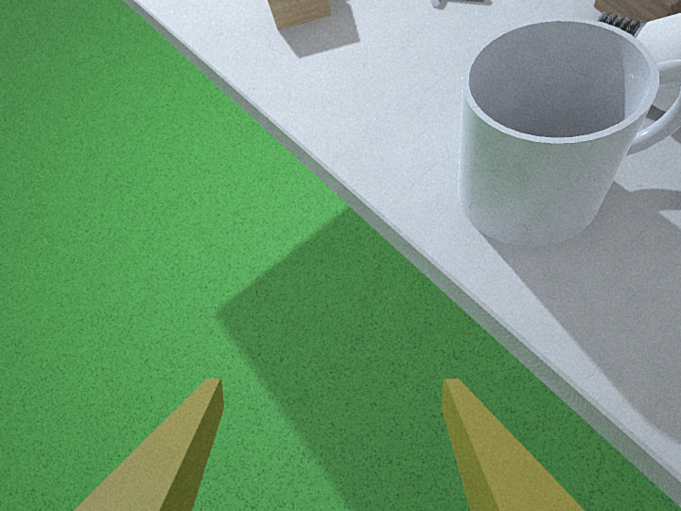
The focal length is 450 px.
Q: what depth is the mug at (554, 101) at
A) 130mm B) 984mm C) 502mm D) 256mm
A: D)
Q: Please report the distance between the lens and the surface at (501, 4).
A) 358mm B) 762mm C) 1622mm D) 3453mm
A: A)
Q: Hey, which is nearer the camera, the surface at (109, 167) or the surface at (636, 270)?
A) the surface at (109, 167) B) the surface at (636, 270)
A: B)
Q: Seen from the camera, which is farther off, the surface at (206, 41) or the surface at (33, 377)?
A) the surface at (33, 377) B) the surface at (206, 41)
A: A)
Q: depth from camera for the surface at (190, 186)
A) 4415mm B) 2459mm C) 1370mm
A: C)
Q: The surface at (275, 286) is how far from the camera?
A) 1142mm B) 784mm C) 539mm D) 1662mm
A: A)
